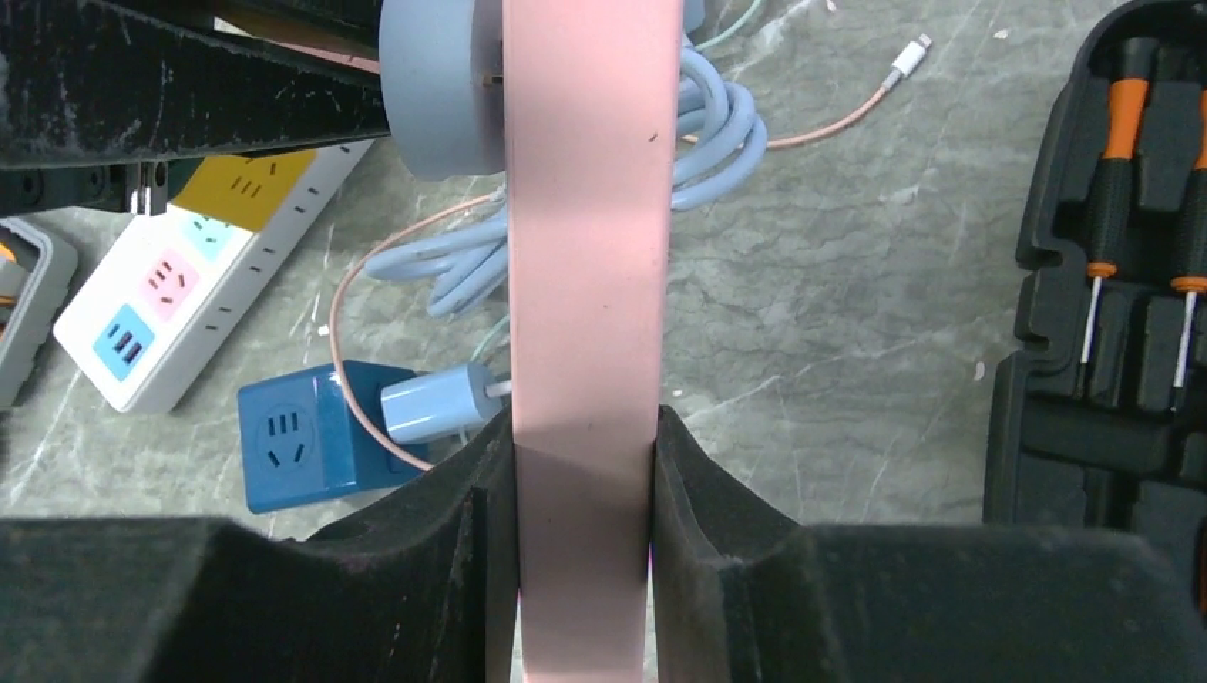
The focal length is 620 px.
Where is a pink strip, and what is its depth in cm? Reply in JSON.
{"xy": [588, 49], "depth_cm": 9.4}
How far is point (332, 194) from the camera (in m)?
0.35
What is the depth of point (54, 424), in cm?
38.6
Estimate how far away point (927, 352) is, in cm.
26.7
